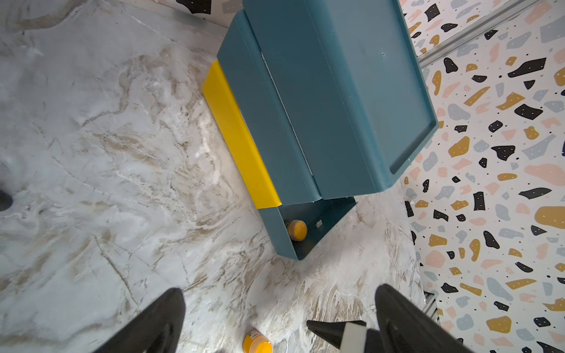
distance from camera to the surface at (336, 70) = 15cm.
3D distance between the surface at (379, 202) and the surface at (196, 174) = 51cm.
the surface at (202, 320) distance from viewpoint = 27cm.
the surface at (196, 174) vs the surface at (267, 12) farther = The surface at (196, 174).
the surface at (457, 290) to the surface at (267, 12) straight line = 88cm.
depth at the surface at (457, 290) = 64cm.
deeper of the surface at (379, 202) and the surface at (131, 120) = The surface at (379, 202).
